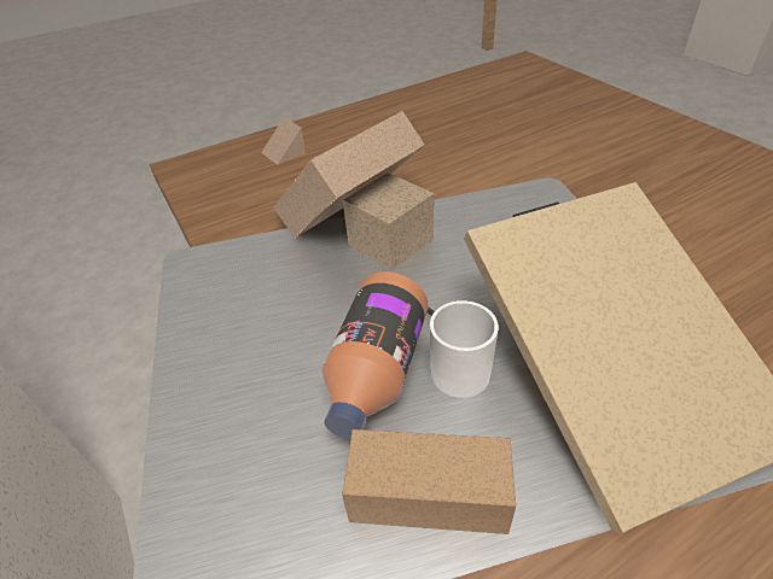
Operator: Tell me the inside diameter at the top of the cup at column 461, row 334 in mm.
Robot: 50 millimeters
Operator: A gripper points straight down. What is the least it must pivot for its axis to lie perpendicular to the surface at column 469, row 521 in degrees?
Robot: 90°
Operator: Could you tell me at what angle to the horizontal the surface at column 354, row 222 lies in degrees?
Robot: 90°
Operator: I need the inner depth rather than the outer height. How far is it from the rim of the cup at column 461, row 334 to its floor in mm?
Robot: 58 millimeters
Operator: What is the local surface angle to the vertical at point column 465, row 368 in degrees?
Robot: 1°
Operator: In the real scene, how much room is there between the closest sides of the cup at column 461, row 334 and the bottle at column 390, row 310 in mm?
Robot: 13 millimeters
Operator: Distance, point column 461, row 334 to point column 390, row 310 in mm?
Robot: 75 millimeters
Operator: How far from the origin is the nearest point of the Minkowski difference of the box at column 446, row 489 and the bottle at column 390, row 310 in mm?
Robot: 5 millimeters
